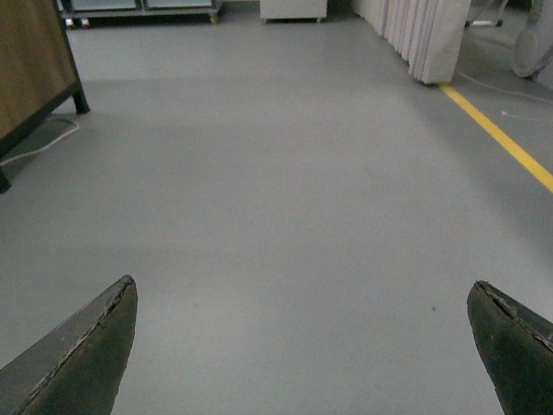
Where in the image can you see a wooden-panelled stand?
(5, 67)

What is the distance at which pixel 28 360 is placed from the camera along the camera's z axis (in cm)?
6.9

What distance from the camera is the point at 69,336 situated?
7.5cm

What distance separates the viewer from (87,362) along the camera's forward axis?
0.249 ft

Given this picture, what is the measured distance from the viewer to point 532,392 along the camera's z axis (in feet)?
0.262

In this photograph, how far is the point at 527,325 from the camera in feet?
0.266

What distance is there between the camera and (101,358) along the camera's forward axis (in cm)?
8.1

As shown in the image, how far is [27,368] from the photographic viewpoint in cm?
6.7

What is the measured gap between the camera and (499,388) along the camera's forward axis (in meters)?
0.089

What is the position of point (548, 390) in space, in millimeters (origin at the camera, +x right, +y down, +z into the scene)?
(51, 34, 76)

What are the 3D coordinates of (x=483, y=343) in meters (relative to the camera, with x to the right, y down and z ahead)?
(0.048, 0.031, 0.094)
